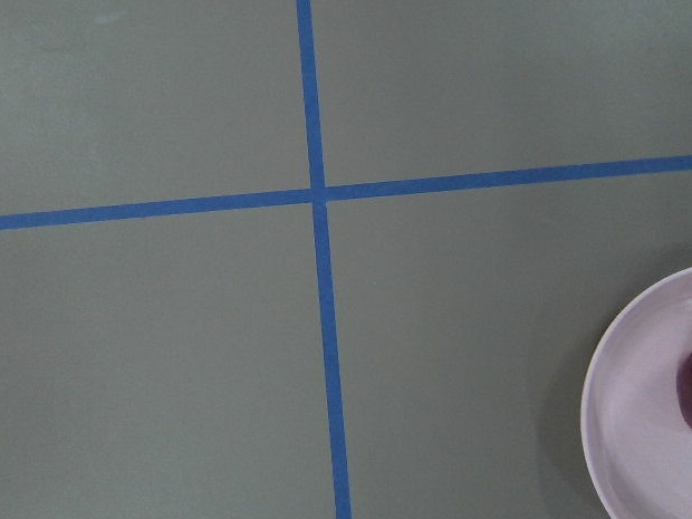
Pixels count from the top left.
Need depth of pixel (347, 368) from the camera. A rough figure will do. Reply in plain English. Around 35 cm.
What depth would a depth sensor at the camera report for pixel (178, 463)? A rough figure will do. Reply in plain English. Pixel (178, 463) sits about 35 cm away.
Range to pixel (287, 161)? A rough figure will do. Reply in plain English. Approximately 36 cm.
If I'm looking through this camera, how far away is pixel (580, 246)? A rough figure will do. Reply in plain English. Roughly 35 cm from the viewpoint.
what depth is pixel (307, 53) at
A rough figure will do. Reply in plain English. Maybe 36 cm.
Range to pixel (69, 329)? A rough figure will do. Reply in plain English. 36 cm or so.
